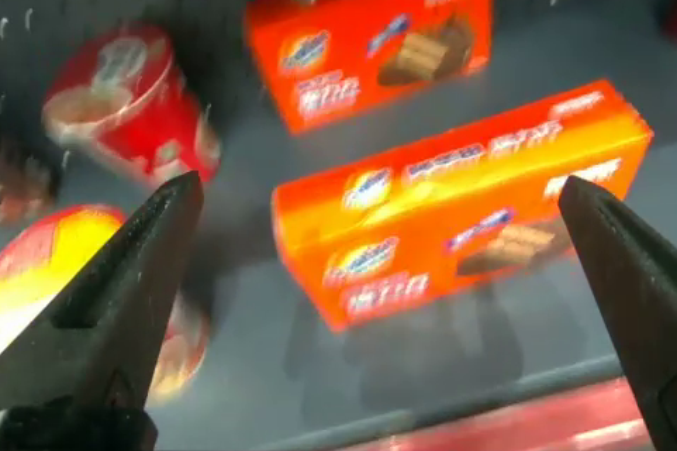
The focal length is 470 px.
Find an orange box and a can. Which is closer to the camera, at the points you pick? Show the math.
Orange box: pixel (427, 219), depth: about 22.0 cm
Can: pixel (124, 112), depth: about 29.5 cm
Comparison: 22.0 < 29.5
Closer to the camera: orange box
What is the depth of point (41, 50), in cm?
34.5
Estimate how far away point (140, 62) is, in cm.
31.6
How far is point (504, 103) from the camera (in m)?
0.363
